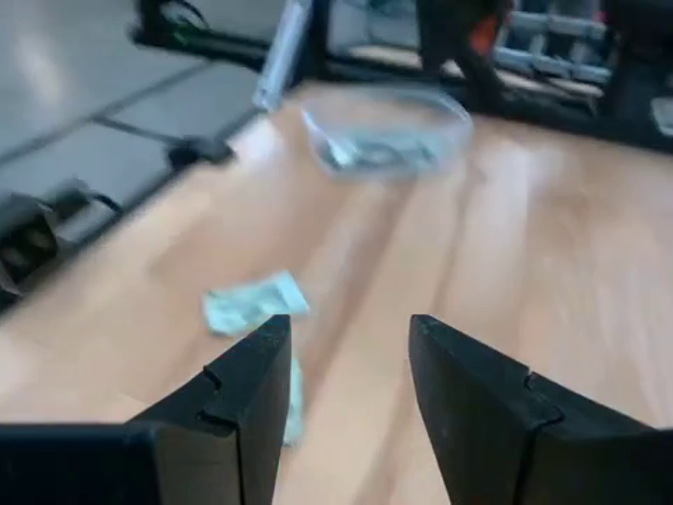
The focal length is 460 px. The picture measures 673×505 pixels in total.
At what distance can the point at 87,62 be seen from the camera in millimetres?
2568

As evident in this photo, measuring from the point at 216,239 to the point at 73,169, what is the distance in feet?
5.569

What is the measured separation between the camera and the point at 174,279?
28.3cm

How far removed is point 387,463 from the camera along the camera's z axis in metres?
0.206

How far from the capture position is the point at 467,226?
1.176 feet

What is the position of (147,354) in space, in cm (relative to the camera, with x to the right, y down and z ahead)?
(-10.2, 5.5, 23.7)

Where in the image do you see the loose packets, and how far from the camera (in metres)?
[254,300], 0.271 metres

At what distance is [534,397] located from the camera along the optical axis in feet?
0.219

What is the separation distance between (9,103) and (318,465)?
2579 millimetres

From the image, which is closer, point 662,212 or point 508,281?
point 508,281

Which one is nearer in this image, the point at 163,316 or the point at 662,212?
the point at 163,316

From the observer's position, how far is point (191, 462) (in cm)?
4.1

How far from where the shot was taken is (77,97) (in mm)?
2193

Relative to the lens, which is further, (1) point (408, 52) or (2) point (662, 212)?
(1) point (408, 52)

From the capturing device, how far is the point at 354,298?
0.936ft

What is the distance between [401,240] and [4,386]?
258 mm

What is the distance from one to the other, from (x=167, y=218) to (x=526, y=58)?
1939 mm

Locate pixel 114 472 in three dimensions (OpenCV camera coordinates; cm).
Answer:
(-1.7, 1.7, 3.4)
